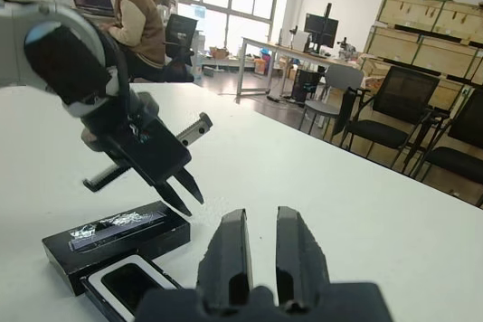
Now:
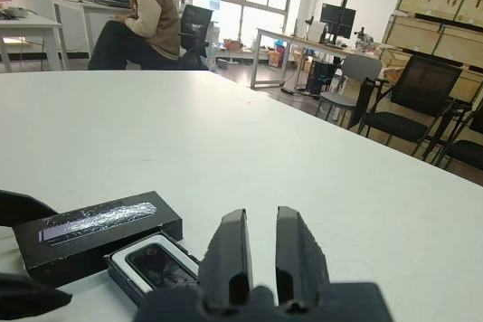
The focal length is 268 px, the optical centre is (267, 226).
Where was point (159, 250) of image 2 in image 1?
[135, 271]
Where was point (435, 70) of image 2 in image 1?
[414, 79]
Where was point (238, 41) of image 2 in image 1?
[224, 49]
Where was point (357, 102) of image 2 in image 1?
[340, 111]
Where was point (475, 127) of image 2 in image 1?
[453, 134]
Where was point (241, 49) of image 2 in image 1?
[227, 57]
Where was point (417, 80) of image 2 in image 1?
[397, 89]
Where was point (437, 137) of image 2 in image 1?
[417, 143]
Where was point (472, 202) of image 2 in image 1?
[442, 212]
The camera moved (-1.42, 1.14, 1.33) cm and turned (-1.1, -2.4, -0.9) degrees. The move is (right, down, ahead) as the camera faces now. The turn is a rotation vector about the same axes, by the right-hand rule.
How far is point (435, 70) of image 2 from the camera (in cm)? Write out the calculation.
In image 1: (414, 79)
Lens distortion: small
Corrected for the turn = (414, 79) rotated by (1.1, 2.4, 0.9) degrees = (433, 71)
Shift in x = 433 - 435 = -2 px, too small to triangulate
Estimated depth ≈ 274.9 cm
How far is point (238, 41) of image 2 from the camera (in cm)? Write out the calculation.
In image 1: (224, 49)
Lens distortion: small
Corrected for the turn = (224, 49) rotated by (1.1, 2.4, 0.9) degrees = (238, 42)
Shift in y = 42 - 41 = 1 px, too small to triangulate
Estimated depth ≈ 422.2 cm
